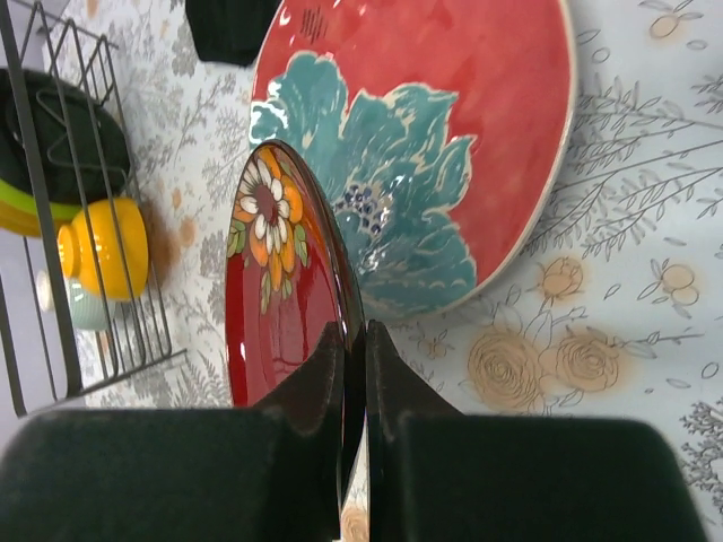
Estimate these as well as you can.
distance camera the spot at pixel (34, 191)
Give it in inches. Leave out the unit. 14.4
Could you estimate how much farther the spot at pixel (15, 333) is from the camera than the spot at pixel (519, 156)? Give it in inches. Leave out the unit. 15.3
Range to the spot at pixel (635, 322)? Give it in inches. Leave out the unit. 7.2
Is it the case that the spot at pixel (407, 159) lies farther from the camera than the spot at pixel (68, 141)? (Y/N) N.
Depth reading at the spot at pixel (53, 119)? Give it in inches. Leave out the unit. 17.1
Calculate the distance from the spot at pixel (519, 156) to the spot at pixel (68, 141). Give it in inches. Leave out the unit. 17.5
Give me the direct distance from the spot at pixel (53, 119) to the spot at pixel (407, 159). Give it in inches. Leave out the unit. 15.5
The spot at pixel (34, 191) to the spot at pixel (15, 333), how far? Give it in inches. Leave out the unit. 12.5
